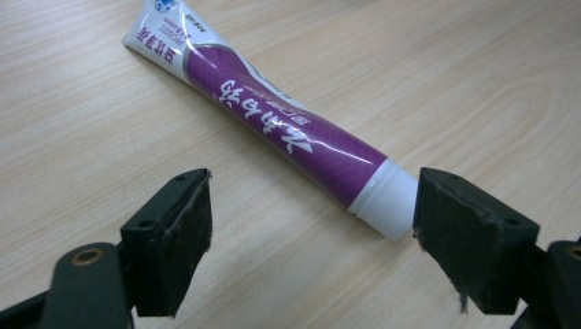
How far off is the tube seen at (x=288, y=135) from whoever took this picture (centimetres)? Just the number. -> 13.0
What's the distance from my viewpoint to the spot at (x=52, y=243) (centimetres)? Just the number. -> 12.5
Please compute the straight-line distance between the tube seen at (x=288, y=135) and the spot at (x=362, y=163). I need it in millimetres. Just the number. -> 34
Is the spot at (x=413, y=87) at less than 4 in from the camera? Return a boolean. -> false
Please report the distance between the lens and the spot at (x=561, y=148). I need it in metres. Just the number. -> 0.169
